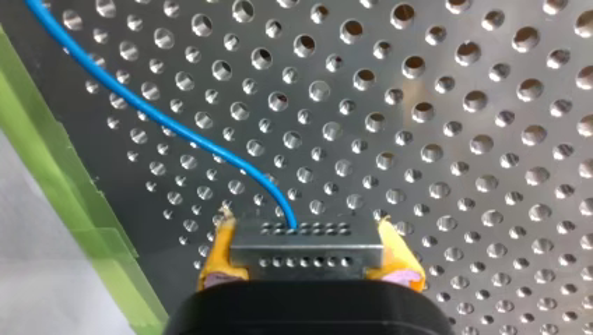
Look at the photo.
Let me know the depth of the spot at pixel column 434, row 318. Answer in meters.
0.078 meters.

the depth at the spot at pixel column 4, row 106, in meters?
0.229 meters.

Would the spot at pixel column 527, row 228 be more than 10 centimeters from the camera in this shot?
Yes.

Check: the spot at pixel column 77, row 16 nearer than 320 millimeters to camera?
Yes.

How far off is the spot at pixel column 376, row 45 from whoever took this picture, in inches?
6.6 inches.

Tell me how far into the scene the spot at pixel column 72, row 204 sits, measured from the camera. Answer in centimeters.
26.0 centimeters.

